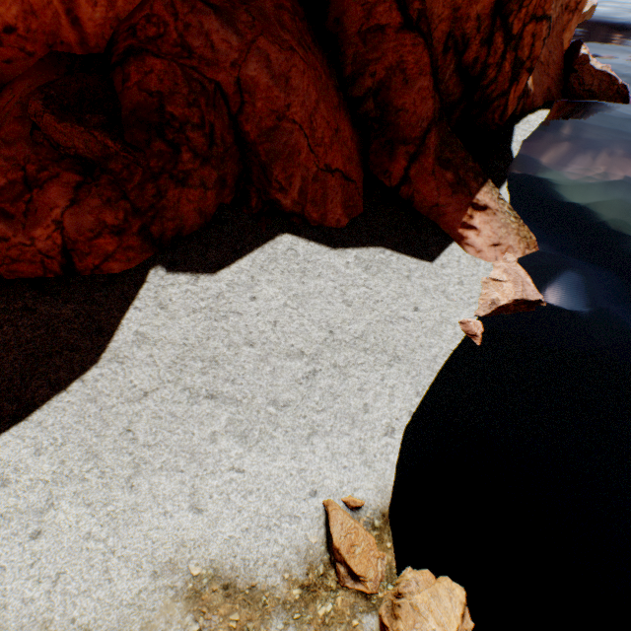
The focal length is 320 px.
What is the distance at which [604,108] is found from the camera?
22.8 meters

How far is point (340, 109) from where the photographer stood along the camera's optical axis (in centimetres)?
1096

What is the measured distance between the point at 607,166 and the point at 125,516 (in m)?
25.7

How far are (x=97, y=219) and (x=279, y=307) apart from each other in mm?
4787

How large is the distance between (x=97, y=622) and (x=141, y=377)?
4.07m

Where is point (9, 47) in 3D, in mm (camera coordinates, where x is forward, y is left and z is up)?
(8578, 8323, 7278)

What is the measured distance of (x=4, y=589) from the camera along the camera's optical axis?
5.04 m

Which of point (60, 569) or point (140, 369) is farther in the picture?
point (140, 369)

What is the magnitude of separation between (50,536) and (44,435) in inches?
73.8

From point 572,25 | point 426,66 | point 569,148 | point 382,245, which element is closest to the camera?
point 382,245

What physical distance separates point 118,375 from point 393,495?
6727 mm

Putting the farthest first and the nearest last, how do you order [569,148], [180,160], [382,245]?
1. [569,148]
2. [382,245]
3. [180,160]

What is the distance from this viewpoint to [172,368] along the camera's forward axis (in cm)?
725

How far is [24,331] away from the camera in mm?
7199

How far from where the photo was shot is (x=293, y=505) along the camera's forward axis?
643 cm

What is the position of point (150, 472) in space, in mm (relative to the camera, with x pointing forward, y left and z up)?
(6250, 3271, -3115)

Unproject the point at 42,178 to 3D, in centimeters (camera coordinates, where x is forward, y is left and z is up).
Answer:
(738, 638, 320)

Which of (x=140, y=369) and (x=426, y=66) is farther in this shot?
(x=426, y=66)

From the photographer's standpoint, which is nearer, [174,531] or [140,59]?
[174,531]

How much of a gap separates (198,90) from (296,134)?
277 cm

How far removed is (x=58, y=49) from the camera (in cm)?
873

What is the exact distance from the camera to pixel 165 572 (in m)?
5.44

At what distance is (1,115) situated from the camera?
7.85 m
